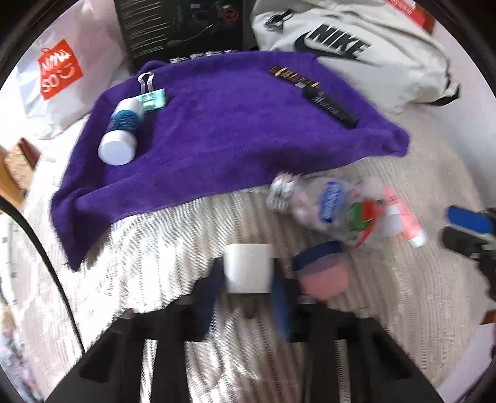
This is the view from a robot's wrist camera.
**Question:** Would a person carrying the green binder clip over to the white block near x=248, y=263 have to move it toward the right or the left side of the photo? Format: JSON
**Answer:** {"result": "right"}

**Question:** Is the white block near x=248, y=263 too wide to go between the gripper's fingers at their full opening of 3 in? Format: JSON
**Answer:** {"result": false}

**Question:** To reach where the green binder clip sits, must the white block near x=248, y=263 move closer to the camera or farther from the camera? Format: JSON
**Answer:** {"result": "farther"}

